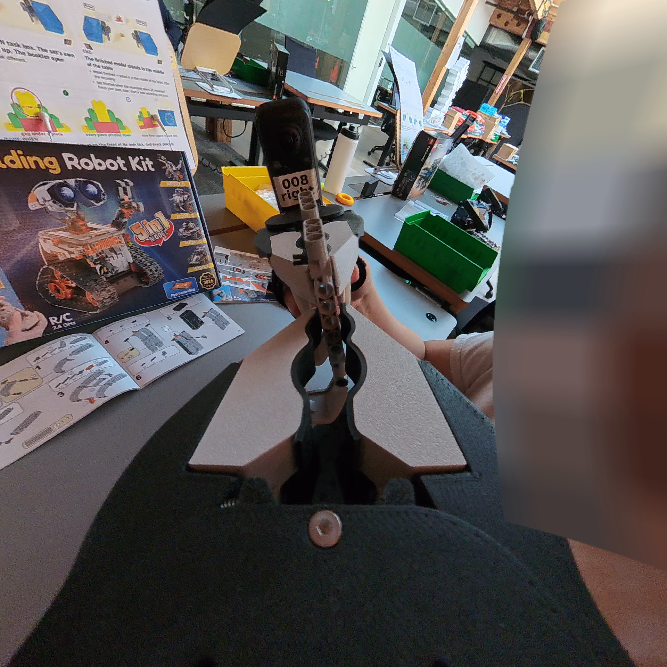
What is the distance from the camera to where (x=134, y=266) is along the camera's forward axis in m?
0.42

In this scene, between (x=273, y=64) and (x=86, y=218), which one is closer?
(x=86, y=218)

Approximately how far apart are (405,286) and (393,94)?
4.48 metres

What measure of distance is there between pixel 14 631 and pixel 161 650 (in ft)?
1.21

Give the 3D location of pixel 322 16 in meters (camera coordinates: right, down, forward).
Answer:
(-0.169, -4.899, 4.324)

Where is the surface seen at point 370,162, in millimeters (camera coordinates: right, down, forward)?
(596, -2757, 4509)

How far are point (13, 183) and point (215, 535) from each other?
492 millimetres

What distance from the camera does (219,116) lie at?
173.7 centimetres

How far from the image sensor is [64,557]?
26.7 centimetres

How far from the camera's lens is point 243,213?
0.74 meters

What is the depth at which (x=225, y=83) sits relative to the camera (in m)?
1.69

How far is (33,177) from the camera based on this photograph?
335mm

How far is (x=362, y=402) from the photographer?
0.262ft

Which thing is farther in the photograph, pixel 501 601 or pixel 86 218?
pixel 86 218

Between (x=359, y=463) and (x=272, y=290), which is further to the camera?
(x=272, y=290)

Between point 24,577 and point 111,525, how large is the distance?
356 millimetres

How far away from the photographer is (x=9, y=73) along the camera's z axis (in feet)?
1.13
